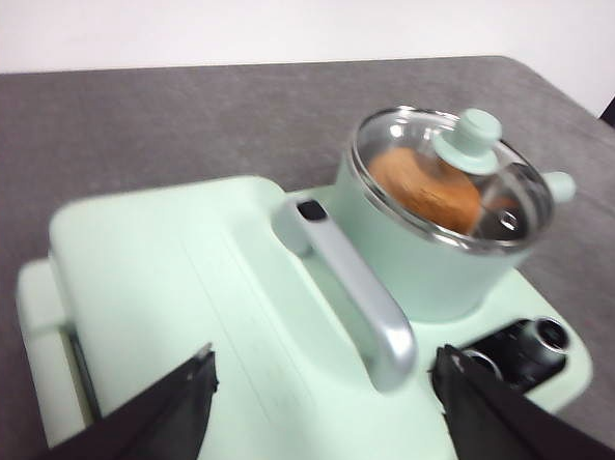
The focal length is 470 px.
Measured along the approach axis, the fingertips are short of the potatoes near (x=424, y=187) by 22.9 cm.
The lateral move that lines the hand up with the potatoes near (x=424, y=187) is 6.9 cm right.
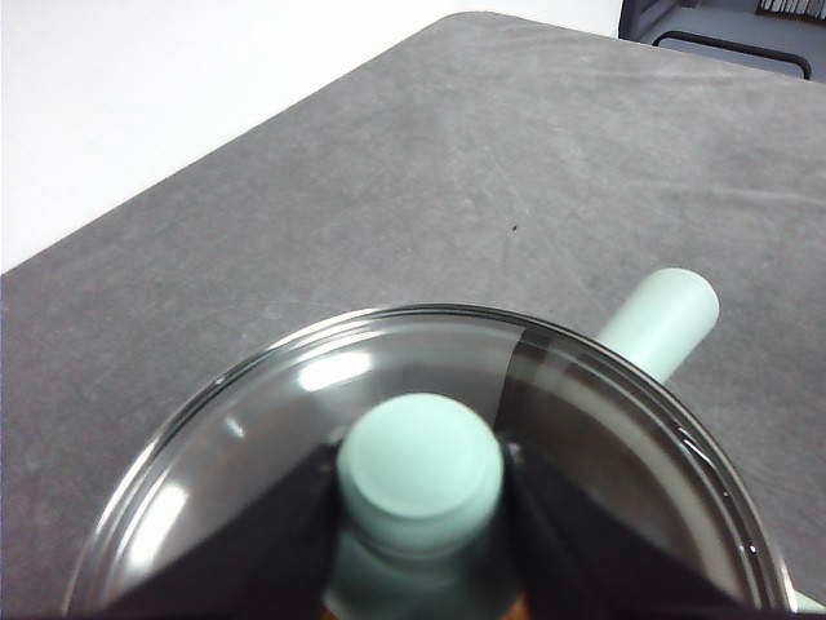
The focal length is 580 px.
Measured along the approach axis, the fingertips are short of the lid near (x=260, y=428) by 4.0 cm.
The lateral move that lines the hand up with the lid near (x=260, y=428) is 4.7 cm left.
